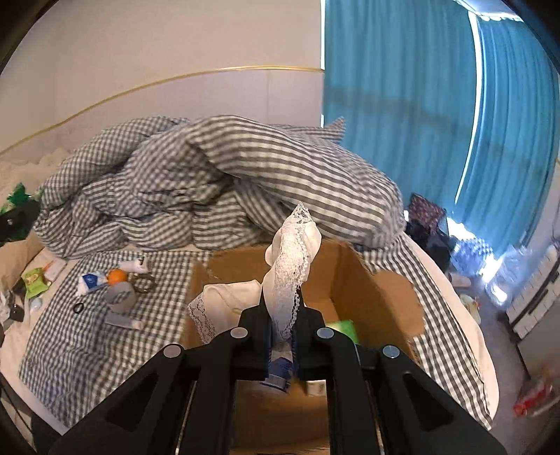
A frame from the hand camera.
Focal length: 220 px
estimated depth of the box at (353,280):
32.3cm
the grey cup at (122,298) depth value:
41.6cm
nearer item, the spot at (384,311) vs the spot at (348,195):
the spot at (384,311)
